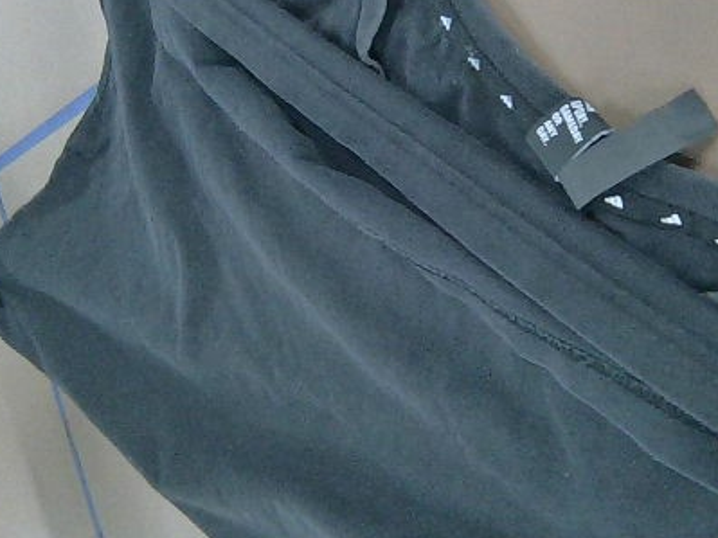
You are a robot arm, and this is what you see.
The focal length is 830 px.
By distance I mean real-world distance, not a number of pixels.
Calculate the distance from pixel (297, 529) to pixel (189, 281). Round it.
6 inches.
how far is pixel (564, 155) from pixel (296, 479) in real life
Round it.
9 inches.
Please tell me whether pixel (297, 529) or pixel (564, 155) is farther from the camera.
Pixel (297, 529).
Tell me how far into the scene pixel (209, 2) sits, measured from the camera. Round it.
15 inches.
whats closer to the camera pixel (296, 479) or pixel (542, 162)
Pixel (542, 162).
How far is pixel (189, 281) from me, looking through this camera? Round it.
19 inches.
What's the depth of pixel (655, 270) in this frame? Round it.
10 inches.
